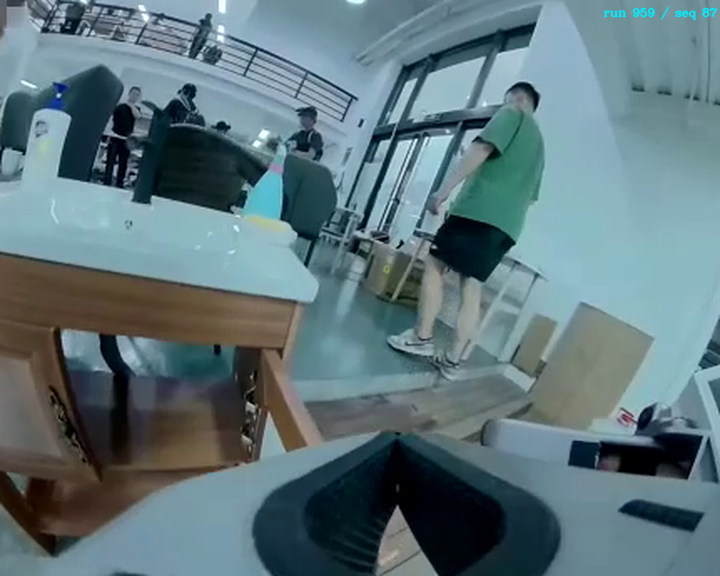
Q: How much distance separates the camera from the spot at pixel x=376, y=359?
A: Depth: 1.2 metres.
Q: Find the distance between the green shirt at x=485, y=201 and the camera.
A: Looks like 1.1 metres.
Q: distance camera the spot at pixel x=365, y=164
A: That's 5.3 metres.
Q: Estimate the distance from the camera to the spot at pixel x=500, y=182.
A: It's 1.0 metres away.
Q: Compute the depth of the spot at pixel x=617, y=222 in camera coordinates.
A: It's about 1.3 metres away.
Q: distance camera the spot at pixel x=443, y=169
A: The depth is 3.4 metres.
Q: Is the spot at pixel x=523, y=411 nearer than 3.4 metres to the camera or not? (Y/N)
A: Y
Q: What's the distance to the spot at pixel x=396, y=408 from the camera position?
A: Approximately 1.0 metres.
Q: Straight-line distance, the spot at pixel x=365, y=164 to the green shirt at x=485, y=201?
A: I'd say 4.8 metres.
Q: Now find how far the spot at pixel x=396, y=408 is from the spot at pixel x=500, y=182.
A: 1.1 metres
